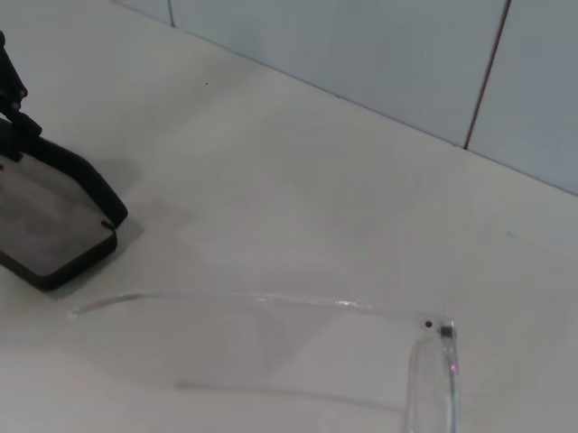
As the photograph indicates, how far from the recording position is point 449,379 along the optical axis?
41.7 cm

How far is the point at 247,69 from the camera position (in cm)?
70.0

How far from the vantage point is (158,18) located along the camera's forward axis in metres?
0.756

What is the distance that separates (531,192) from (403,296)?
192 mm

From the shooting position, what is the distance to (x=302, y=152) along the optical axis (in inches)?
23.22

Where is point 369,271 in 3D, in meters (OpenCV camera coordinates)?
(0.066, 0.047, 0.481)

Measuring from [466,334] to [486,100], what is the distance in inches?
9.16

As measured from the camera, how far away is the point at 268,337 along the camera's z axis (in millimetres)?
437

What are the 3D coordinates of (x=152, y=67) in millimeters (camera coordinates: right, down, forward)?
(-180, -190, 694)

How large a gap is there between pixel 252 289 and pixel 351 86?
0.284 metres

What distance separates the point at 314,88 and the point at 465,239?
277mm

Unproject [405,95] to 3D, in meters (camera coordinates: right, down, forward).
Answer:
(0.118, -0.132, 0.589)

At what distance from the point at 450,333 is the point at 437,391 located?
2.06 inches

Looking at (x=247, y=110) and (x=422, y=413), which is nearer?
(x=422, y=413)

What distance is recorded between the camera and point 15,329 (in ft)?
1.425

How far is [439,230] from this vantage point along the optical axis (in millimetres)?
515

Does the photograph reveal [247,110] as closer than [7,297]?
No

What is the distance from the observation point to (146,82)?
26.40 inches

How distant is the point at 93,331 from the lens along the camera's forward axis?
43.6cm

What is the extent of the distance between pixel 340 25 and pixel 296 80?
0.369 ft
